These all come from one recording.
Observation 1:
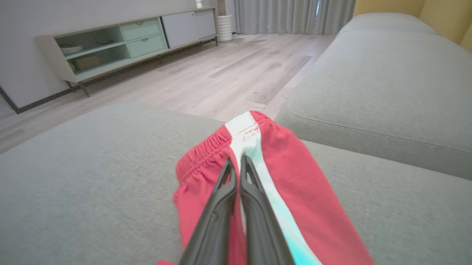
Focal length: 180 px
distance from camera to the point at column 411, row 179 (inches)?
7.6
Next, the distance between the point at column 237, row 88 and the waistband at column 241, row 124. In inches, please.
52.7
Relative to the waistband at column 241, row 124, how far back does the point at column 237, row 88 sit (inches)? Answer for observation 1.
49.9
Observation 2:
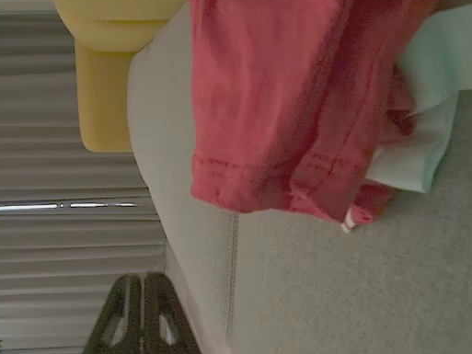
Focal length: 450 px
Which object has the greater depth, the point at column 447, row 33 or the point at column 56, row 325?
point at column 56, row 325
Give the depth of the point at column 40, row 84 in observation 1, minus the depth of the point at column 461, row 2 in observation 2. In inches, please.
50.8
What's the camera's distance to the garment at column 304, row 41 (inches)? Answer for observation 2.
6.4
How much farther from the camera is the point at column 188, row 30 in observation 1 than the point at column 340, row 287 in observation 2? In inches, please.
77.1
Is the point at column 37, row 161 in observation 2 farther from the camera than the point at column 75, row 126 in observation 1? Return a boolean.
True
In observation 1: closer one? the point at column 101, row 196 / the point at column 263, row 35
point at column 101, row 196
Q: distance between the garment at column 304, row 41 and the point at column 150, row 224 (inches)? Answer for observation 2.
146.5
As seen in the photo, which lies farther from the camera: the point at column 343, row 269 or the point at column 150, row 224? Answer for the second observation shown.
point at column 150, row 224
